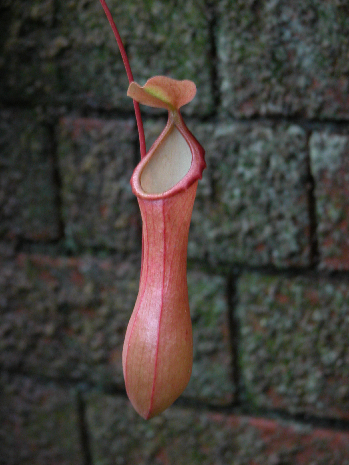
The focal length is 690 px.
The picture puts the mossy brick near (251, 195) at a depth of 331 millimeters.
